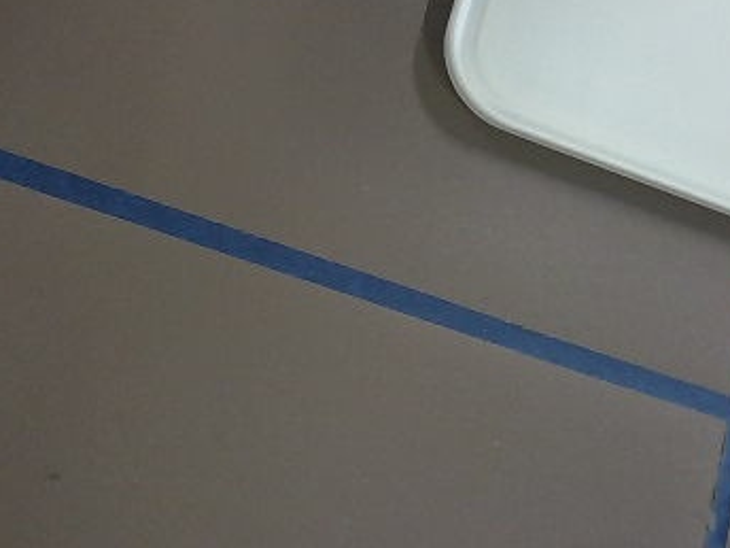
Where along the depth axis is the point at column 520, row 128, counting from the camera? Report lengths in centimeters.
38.2 cm
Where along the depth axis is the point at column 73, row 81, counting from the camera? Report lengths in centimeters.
34.6 cm
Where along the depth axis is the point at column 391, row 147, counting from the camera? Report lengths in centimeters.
37.5 cm
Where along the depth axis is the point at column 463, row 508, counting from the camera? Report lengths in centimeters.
36.9 cm
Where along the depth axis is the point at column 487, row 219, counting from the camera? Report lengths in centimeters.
38.2 cm
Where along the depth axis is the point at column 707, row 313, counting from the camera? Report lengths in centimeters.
40.4 cm
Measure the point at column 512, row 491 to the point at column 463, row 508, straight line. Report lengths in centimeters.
2.0 cm
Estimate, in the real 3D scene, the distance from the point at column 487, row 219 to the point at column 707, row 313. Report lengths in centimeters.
10.1 cm
